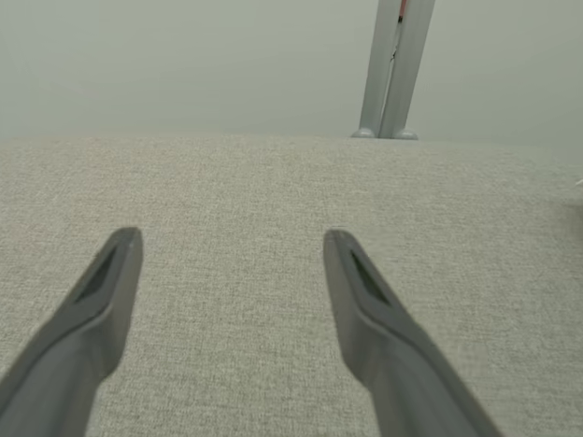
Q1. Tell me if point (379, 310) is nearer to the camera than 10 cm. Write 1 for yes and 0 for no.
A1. 1

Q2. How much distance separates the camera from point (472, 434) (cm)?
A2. 6.6 cm.

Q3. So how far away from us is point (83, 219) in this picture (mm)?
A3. 290 mm.

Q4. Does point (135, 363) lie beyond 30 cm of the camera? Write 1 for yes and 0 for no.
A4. 0

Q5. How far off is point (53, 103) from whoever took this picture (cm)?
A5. 69.7 cm.

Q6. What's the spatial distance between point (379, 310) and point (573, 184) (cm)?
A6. 34.4 cm.

